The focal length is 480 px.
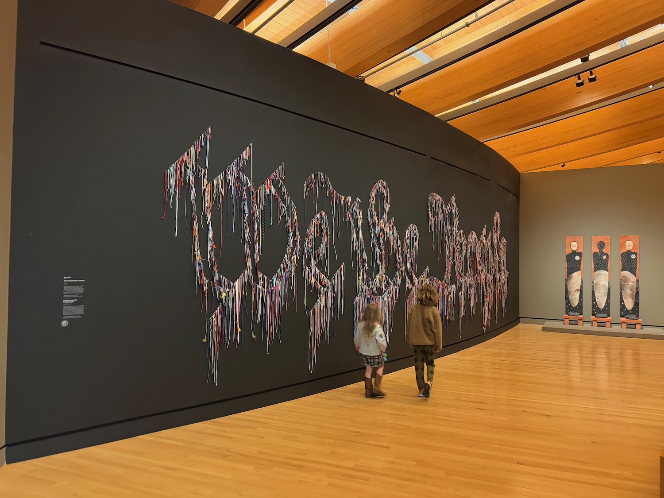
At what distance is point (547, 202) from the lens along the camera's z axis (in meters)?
11.0

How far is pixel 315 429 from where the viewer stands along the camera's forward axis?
3805 millimetres

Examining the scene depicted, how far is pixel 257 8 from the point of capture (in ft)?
17.5

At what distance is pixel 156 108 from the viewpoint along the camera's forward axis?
3.85 m

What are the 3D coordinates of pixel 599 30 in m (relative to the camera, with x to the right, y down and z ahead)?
(3.12, -2.55, 5.62)

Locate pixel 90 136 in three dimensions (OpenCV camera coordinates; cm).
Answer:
(-177, -82, 352)

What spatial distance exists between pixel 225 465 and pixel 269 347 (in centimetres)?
152

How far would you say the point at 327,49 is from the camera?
613 centimetres

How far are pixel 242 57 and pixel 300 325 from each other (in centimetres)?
259

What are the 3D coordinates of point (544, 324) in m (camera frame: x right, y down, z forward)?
(4.56, 1.63, 10.34)

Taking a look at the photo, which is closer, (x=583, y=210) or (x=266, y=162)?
(x=266, y=162)

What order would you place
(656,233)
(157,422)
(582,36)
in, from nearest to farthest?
(157,422)
(582,36)
(656,233)

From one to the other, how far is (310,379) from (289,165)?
85.4 inches

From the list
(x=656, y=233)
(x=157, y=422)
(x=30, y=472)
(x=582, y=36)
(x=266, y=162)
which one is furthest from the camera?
(x=656, y=233)

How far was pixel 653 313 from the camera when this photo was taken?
9.94m

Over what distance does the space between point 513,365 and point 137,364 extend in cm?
489

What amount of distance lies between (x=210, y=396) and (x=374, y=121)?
12.0 ft

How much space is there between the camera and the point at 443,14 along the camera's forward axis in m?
4.86

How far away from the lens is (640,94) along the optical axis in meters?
8.05

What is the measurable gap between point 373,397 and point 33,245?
128 inches

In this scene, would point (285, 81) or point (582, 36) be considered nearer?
point (285, 81)

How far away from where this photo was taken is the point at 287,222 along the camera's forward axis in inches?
186
